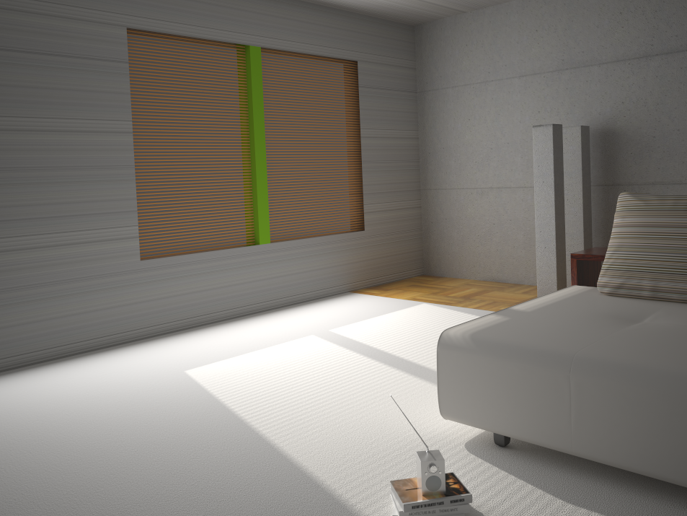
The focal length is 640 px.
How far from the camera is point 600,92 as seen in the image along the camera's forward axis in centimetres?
632

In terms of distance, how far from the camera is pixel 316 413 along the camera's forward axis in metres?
3.58

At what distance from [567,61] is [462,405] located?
473 centimetres

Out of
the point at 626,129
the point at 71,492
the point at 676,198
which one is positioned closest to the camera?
the point at 71,492

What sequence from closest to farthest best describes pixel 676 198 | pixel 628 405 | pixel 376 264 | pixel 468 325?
pixel 628 405
pixel 468 325
pixel 676 198
pixel 376 264

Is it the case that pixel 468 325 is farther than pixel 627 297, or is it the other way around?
pixel 627 297

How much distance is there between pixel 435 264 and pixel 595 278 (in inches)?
142

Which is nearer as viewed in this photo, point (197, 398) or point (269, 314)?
point (197, 398)

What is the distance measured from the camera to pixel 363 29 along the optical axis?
7.13m

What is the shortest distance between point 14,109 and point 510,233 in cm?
513

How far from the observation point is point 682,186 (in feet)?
19.5

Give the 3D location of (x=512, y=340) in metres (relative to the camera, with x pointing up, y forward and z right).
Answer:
(-0.37, 2.93, 0.76)

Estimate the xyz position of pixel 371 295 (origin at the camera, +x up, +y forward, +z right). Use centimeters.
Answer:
(-40, 695, 30)

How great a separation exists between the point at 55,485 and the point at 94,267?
2494 mm

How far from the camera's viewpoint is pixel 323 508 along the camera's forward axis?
2579mm

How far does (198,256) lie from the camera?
5755mm

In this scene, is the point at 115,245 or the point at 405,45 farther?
the point at 405,45

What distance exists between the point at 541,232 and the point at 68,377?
4.16 metres

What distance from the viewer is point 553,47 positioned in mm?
6590

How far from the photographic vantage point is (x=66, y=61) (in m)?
4.78

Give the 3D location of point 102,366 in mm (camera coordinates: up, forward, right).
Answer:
(-782, 4663, -1743)

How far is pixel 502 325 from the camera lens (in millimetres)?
3205

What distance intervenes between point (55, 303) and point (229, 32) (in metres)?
2.86
